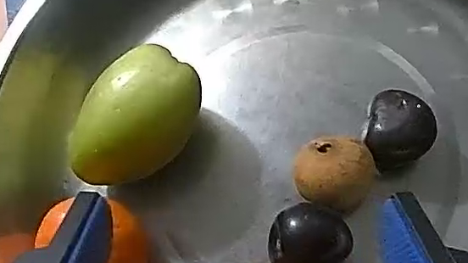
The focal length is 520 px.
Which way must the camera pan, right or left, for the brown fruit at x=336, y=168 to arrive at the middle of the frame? right
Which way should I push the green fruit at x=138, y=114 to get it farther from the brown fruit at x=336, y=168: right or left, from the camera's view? left
